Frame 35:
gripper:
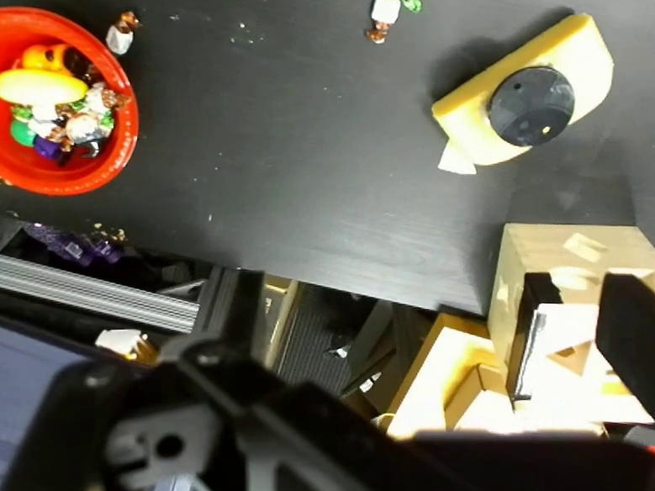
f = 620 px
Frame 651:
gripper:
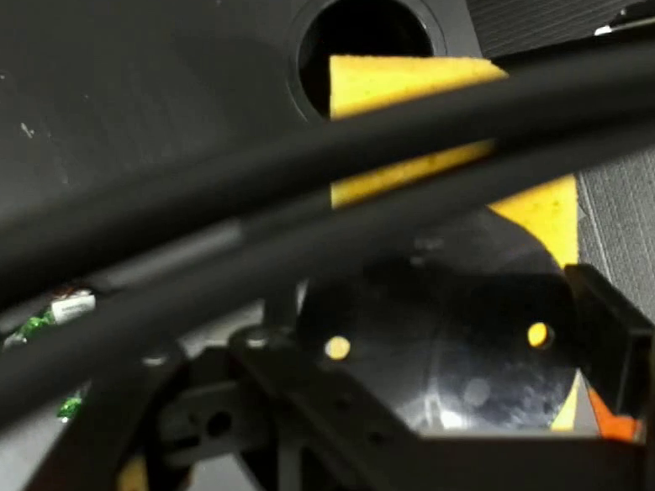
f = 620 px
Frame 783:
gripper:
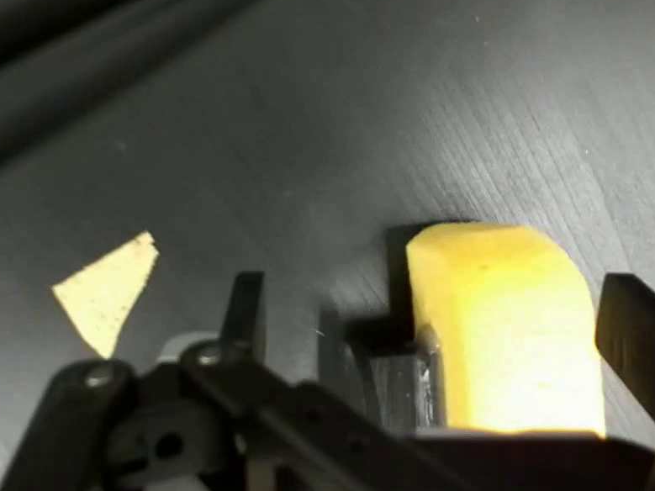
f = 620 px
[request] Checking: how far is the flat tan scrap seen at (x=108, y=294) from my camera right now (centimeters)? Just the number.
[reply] 27.3
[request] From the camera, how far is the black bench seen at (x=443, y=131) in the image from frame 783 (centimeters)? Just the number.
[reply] 27.8
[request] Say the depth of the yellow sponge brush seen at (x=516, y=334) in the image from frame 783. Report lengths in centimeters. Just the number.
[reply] 20.9
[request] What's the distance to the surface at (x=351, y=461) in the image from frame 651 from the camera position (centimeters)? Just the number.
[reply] 8.3
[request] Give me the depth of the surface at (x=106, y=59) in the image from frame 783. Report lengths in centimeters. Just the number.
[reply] 26.3
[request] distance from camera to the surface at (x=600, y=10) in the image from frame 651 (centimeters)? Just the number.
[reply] 114.2
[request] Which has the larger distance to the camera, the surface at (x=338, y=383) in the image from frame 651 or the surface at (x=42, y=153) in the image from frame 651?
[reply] surface at (x=42, y=153) in the image from frame 651
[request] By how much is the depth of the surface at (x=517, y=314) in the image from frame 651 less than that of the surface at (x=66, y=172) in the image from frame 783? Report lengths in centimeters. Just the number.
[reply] 12.2
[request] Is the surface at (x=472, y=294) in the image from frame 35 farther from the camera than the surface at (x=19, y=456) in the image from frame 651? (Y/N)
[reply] Y
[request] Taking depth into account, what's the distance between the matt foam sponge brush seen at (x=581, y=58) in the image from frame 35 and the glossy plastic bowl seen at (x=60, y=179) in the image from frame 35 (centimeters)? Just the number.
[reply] 48.4
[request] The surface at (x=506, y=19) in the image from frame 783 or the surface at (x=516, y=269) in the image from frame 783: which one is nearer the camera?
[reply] surface at (x=516, y=269) in the image from frame 783
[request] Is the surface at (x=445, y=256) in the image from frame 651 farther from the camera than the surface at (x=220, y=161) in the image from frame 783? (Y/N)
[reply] N
